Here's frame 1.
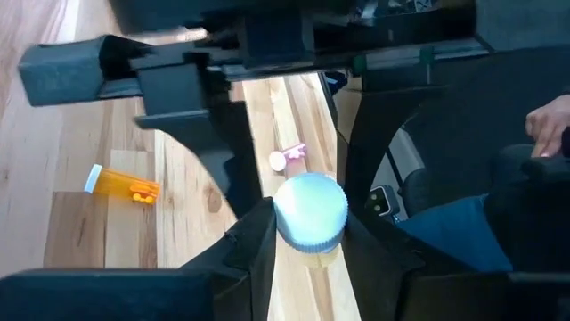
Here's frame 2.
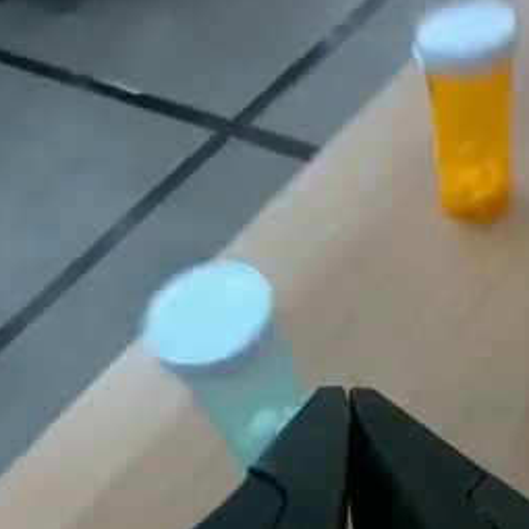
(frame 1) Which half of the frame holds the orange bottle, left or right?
left

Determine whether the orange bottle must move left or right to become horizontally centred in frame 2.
left

